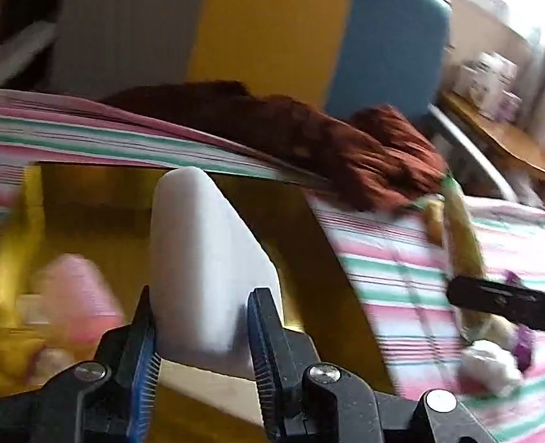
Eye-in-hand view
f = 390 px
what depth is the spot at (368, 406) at Somewhere near 7.2 cm.
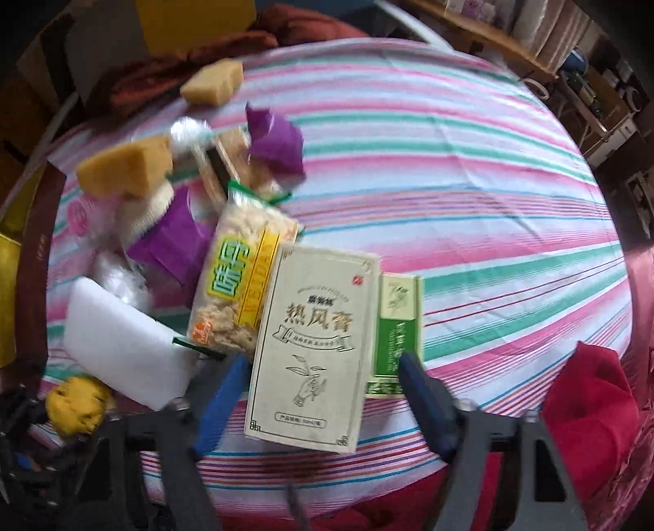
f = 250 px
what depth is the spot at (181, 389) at Somewhere near 12.9 cm.
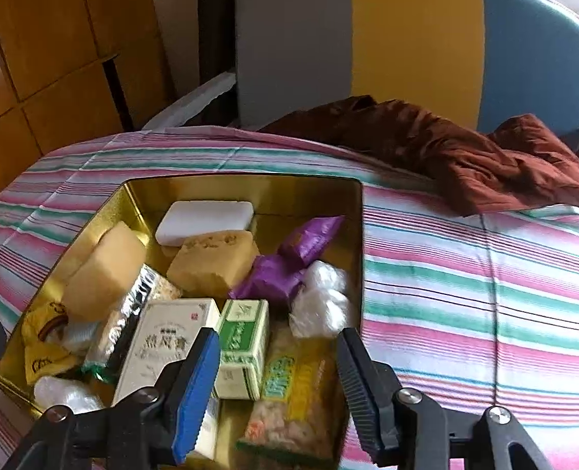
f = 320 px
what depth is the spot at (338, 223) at Somewhere near 27.0 cm.
